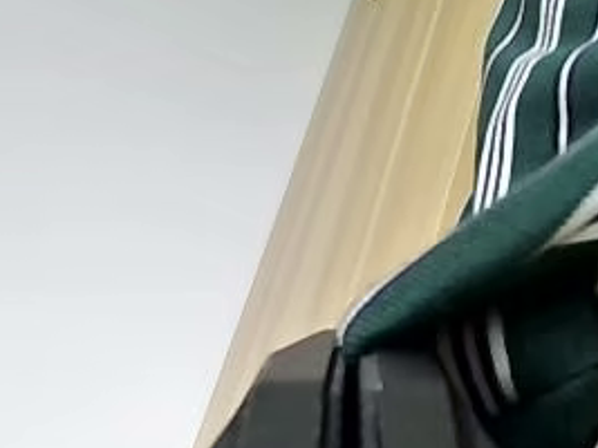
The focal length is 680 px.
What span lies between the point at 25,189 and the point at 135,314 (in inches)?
6.53

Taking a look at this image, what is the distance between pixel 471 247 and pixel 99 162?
27.59 inches

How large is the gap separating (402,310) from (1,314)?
0.665 m

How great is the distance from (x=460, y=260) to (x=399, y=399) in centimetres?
1.7

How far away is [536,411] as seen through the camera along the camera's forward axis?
8.0 cm

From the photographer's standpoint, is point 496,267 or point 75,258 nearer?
point 496,267

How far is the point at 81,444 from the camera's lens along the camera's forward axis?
2.147 feet

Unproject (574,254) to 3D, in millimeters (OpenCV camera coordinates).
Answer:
(30, 3, 73)

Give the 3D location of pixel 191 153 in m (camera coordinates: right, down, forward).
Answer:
(-0.118, -0.077, 0.762)

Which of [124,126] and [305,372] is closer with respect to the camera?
[305,372]

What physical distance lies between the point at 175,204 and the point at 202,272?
0.079 metres

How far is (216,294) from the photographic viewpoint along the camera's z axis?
0.733 meters

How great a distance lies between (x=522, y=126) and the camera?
152 mm

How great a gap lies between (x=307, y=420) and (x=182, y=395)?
66.2 centimetres

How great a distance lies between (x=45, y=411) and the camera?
653 mm

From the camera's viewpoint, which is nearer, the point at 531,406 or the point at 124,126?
the point at 531,406

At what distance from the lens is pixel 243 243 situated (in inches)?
29.70

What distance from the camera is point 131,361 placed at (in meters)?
0.691

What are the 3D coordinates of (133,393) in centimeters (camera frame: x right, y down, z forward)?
(-16.6, 17.1, 68.3)

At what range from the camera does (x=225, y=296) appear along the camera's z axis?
0.736 m

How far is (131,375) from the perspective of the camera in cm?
68.7
